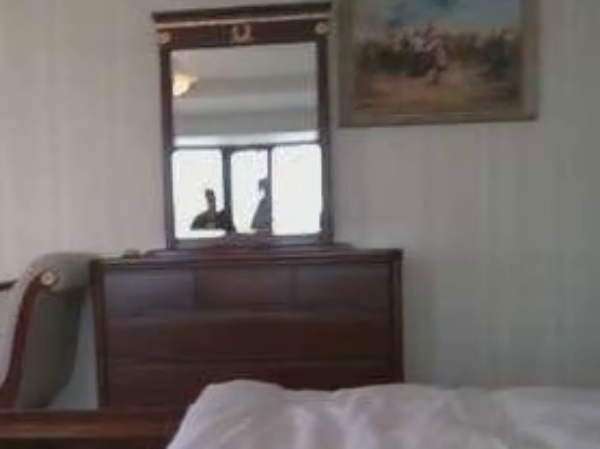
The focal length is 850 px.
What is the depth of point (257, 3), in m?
3.48
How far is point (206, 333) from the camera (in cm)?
313.5
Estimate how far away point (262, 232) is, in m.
3.53
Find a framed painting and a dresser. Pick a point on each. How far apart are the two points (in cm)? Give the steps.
Framed painting: pixel (437, 50), depth ~ 342.6 cm
Dresser: pixel (288, 316), depth ~ 310.1 cm
Offset in the image plane ~ 124.3 cm
Depth offset = 342.6 - 310.1 = 32.5 cm
Distance = sqrt(offset in the image plane**2 + depth offset**2) = sqrt(124.3**2 + 32.5**2) = 128.5 cm
